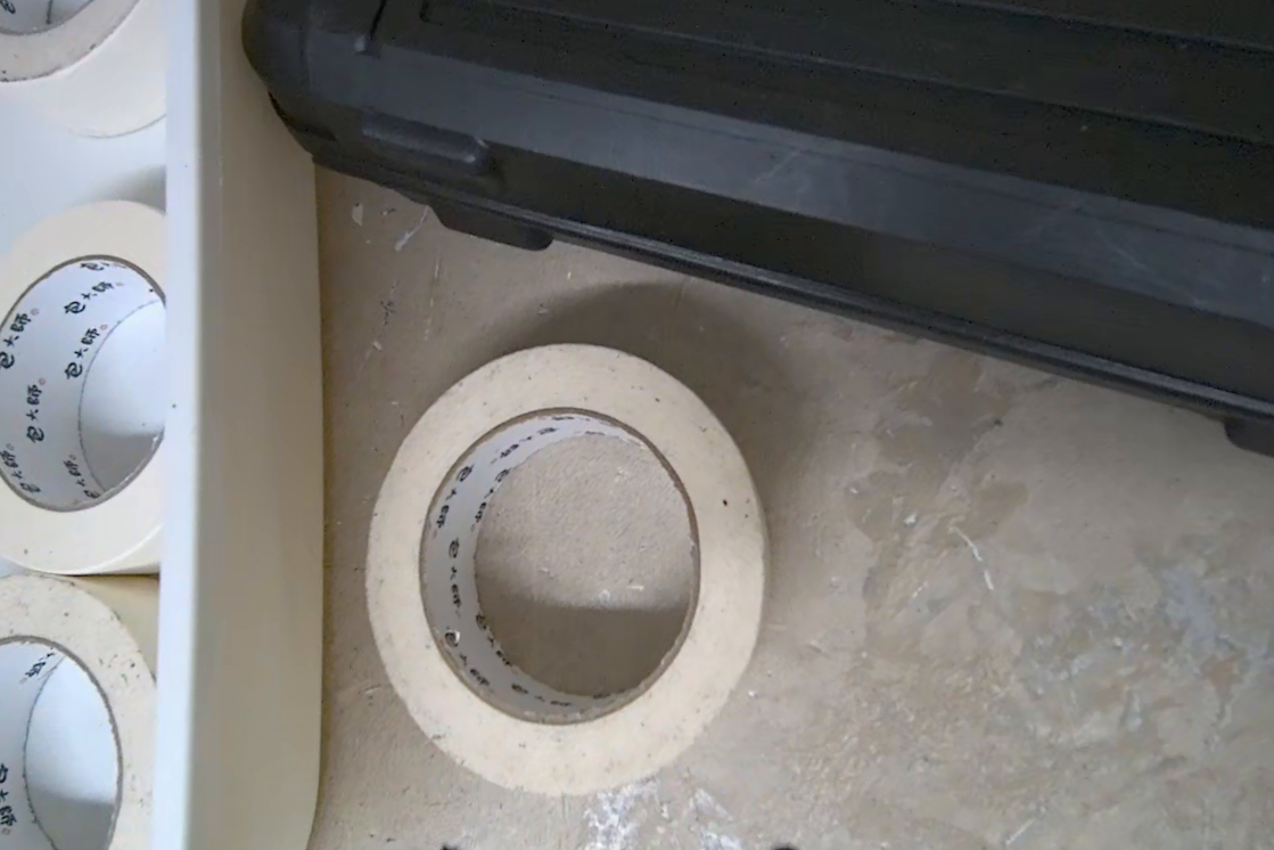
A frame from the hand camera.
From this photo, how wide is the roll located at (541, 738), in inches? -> The roll located at (541, 738): about 4.4 inches.
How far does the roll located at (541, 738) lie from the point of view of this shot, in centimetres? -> Approximately 20.5 centimetres.
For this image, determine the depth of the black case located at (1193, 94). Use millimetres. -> It's about 150 millimetres away.
